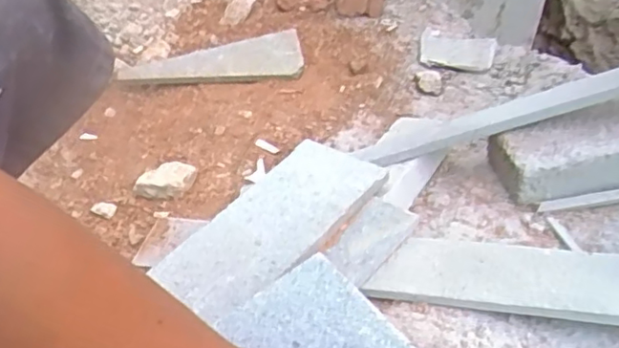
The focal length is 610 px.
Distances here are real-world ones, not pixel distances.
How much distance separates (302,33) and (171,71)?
0.809ft

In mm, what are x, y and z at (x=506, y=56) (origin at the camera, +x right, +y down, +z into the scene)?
(318, -189, 990)

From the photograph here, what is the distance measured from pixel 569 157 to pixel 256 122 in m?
0.45

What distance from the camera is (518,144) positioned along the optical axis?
708mm

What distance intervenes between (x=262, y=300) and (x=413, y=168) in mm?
312

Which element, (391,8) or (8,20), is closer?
(8,20)

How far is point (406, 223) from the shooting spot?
660 mm

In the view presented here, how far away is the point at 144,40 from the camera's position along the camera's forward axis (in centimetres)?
107.9

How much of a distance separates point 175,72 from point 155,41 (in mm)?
120

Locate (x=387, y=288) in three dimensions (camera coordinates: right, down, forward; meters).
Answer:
(0.078, 0.114, 0.615)

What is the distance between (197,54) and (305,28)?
206 mm

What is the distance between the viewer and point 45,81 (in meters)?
0.35

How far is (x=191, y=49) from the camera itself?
1059 mm

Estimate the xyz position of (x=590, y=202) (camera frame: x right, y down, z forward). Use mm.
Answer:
(322, 32, 702)

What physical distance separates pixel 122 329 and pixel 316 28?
908 millimetres

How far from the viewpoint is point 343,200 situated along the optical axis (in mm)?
682

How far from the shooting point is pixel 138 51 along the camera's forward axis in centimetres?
106.9

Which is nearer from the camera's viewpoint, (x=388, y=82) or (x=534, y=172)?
(x=534, y=172)

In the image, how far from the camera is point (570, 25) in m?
1.66

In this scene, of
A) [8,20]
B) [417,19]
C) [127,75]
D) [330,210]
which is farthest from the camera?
[417,19]

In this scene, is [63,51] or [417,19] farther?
[417,19]

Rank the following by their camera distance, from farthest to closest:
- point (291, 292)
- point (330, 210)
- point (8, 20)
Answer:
point (330, 210) > point (291, 292) > point (8, 20)

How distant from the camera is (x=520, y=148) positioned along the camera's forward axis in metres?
0.70
